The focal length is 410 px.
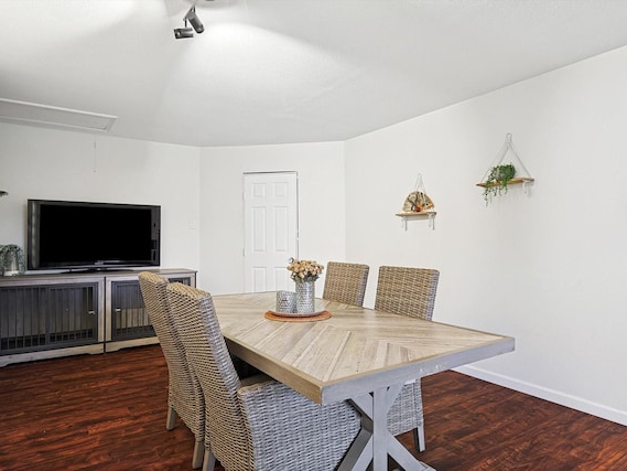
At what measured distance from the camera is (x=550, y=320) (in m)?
2.89

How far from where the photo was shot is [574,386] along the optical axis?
2.74 metres

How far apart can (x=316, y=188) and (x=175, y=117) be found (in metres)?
1.83

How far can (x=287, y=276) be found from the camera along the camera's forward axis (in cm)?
511

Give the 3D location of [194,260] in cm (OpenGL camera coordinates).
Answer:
(-150, -32, -523)

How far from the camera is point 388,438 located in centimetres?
175

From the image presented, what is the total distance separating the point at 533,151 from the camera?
3013mm

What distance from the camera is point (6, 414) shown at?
279cm

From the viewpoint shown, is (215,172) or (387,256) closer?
(387,256)

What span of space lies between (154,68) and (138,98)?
2.33 feet

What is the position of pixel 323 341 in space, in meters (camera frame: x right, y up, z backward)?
(0.04, -0.46, -1.77)

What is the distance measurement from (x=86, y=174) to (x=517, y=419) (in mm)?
4686

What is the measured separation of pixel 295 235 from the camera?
5.15 m

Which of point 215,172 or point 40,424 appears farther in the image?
point 215,172

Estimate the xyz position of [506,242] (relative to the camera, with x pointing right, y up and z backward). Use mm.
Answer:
(1530, -52, -3200)

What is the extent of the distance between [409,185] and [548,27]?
6.58ft

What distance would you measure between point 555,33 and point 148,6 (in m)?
2.27

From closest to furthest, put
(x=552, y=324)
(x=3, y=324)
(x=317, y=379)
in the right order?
(x=317, y=379) < (x=552, y=324) < (x=3, y=324)

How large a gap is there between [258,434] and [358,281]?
1.43 metres

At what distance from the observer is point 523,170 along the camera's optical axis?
3.08 metres

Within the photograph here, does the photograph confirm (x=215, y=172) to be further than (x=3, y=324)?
Yes

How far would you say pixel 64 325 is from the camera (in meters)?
4.07

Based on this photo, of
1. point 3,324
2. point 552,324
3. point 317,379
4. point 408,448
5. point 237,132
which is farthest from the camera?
point 237,132
